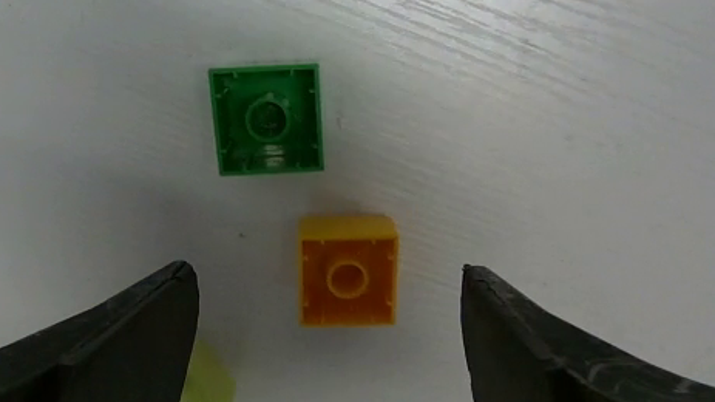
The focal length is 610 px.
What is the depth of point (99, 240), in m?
0.209
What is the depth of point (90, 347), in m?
0.091
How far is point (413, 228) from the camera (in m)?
0.213
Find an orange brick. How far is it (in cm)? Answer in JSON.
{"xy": [348, 254], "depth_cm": 19.4}
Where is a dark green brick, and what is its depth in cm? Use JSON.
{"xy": [264, 107], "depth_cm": 17.9}
